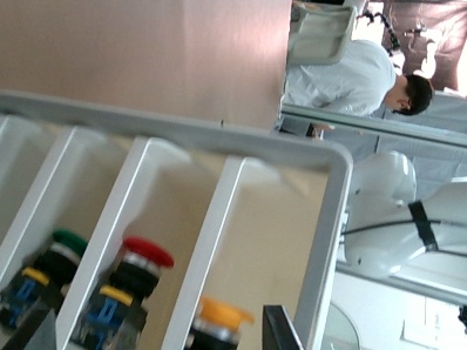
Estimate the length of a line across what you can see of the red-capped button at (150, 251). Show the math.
True size ≈ 3.6 cm
Edges: (124, 238), (172, 262)
Size in the image = √((172 − 124)² + (262 − 238)²) = 54 px
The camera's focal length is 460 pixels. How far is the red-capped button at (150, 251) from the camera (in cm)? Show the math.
Distance from the camera = focal length × true size ÷ size in the image = 460 × 3.6 ÷ 54 = 30.7 cm
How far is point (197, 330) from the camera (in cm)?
25.0
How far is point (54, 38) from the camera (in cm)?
43.6
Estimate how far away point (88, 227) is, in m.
0.348
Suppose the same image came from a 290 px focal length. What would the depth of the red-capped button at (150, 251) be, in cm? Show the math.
Distance from the camera = focal length × true size ÷ size in the image = 290 × 3.6 ÷ 54 = 19.3 cm
